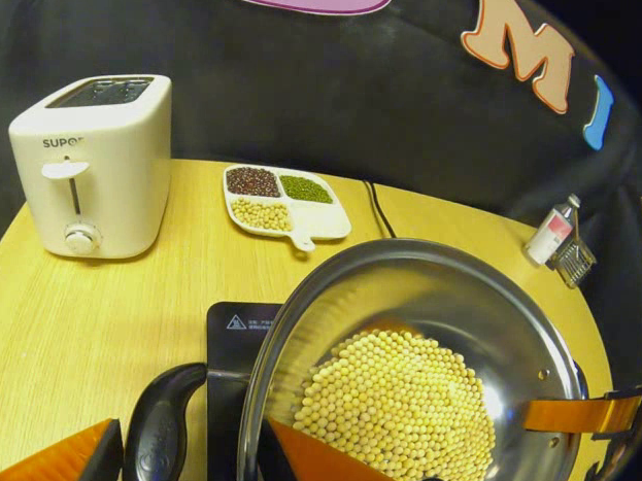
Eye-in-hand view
The black cooktop @ column 237, row 333 is how far from the camera?
A. 0.217 meters B. 0.026 meters C. 0.052 meters D. 0.107 meters
A
Let me know the depth of the spot at column 8, row 317.
A. 0.051 meters B. 0.170 meters C. 0.113 meters D. 0.076 meters
B
please estimate depth for the spot at column 199, row 192
A. 1.213 meters B. 0.396 meters C. 0.575 meters D. 0.835 meters
B
